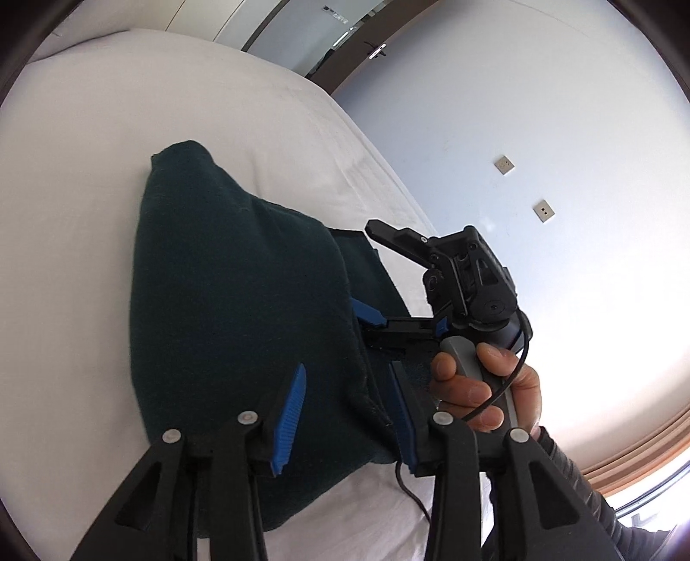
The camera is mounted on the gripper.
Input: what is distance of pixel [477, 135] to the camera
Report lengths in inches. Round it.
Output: ~44 in
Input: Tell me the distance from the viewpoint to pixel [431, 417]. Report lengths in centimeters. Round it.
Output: ~8 cm
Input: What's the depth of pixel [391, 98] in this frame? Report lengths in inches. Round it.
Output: ~57 in
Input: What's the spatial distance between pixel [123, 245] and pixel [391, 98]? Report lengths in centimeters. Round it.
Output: ~194 cm
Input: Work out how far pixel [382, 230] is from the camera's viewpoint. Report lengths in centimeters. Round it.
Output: ~18 cm
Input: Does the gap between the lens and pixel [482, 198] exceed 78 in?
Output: no
